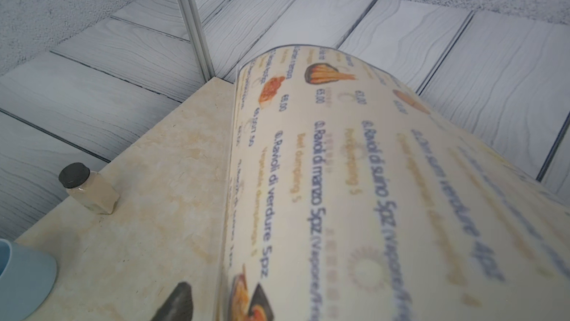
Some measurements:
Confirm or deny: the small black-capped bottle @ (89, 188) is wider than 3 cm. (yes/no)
yes

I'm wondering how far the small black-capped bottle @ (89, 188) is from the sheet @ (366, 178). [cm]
about 45.2 cm

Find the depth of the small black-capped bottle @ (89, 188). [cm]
about 40.1 cm

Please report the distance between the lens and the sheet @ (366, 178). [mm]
about 80 mm

